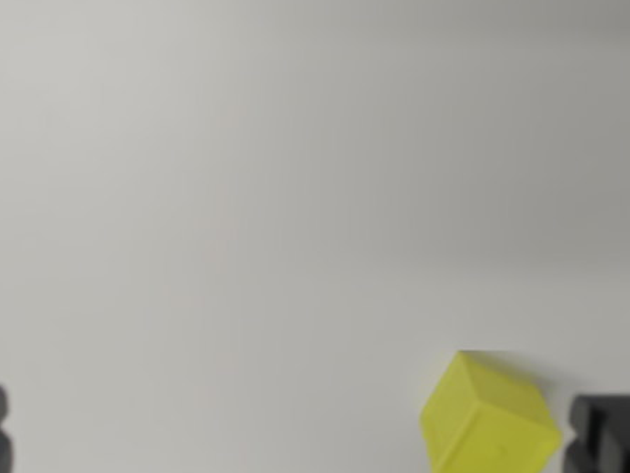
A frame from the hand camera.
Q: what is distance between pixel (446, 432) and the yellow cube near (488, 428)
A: Roughly 2.5 cm
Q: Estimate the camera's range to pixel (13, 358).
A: Roughly 44.5 cm
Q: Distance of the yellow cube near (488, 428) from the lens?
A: Roughly 39.8 cm
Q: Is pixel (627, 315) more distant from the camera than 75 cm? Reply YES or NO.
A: NO
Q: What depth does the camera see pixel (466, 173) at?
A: Roughly 40.4 cm
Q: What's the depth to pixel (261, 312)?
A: Roughly 43.5 cm
